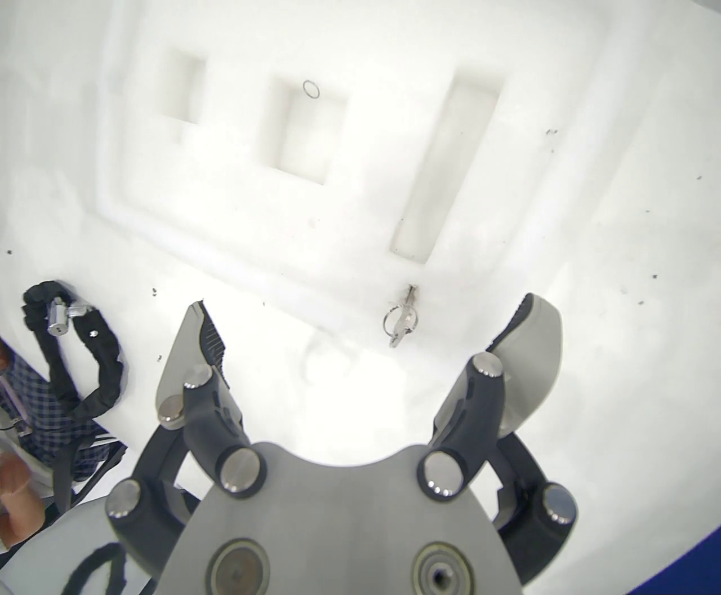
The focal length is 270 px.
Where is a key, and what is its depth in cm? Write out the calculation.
Position in the image: (400, 322)
Edges: (392, 307), (415, 327)
Size in pixels = √((415 - 392)² + (327 - 307)²) = 30 px
Actual size ≈ 1.8 cm
Distance = focal length × actual size / size in pixels = 270 × 1.8 / 30 = 16.2 cm
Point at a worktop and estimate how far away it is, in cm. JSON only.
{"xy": [591, 282], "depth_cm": 14.7}
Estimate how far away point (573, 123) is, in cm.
10.5
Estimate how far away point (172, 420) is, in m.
0.078
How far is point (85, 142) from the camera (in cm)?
24.7
